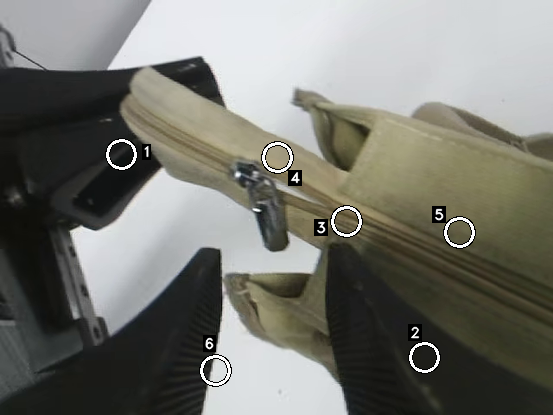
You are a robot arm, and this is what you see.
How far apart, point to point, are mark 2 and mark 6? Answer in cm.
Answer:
33.3 centimeters.
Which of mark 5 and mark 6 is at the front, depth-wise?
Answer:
Mark 5.
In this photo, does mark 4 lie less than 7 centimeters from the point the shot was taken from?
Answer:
No.
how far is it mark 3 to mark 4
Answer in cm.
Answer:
3.1 centimeters.
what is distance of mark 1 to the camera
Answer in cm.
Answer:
15.3 centimeters.
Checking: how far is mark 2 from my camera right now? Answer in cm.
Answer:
6.8 centimeters.
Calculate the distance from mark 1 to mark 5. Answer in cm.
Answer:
11.6 centimeters.
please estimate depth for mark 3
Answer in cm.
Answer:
14.0 centimeters.
